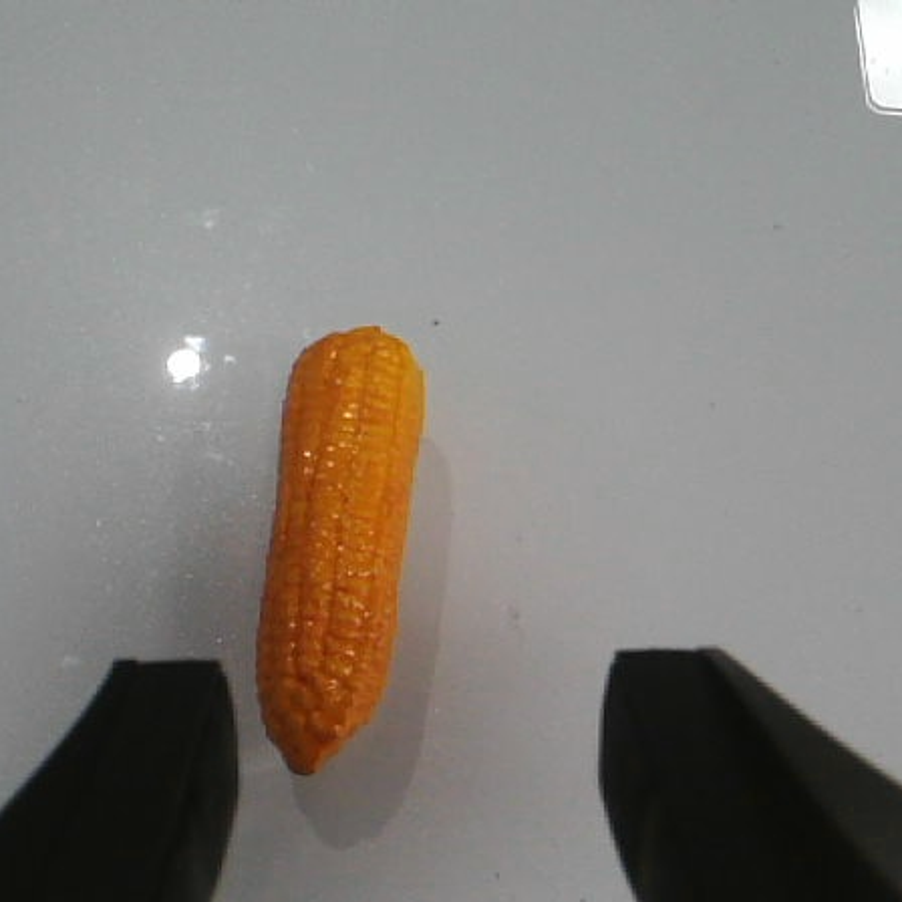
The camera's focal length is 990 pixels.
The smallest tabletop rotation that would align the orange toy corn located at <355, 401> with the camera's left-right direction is 84°.
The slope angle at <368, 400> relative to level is 8°.
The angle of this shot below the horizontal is 64°.
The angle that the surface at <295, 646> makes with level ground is 16°.
